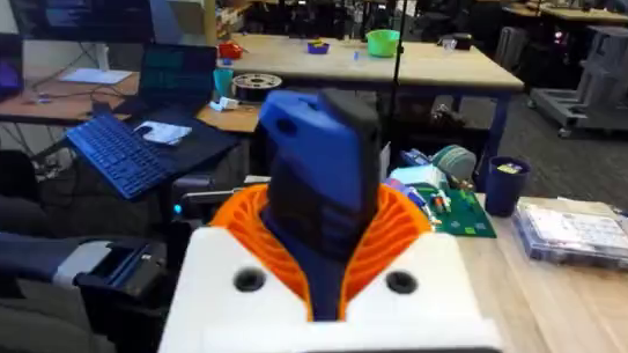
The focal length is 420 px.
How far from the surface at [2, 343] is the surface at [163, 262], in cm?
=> 20.3 cm
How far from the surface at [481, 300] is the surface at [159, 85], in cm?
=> 129.6 cm
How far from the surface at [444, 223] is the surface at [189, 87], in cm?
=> 107.6 cm
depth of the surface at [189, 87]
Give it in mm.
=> 1496 mm
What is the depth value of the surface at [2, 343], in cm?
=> 42.3 cm
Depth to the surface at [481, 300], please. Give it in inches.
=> 24.2 in
